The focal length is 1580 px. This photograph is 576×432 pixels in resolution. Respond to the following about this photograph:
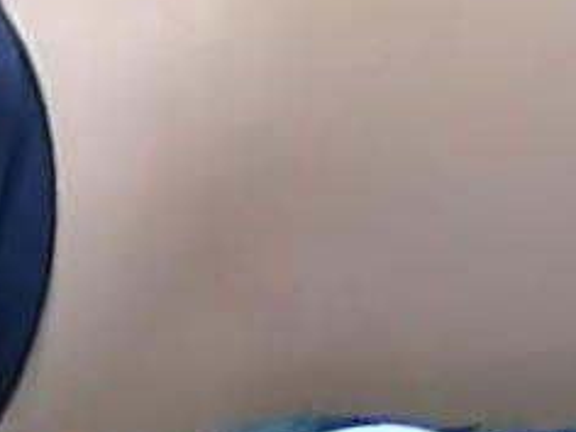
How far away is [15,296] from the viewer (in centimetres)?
19.6

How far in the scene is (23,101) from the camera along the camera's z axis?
19.9 centimetres

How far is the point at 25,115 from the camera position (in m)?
0.20

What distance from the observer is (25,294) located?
198 millimetres

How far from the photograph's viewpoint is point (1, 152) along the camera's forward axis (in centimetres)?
19.3

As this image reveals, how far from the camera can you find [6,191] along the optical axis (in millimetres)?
193

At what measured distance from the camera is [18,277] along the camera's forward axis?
196mm

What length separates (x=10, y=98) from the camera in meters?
0.20
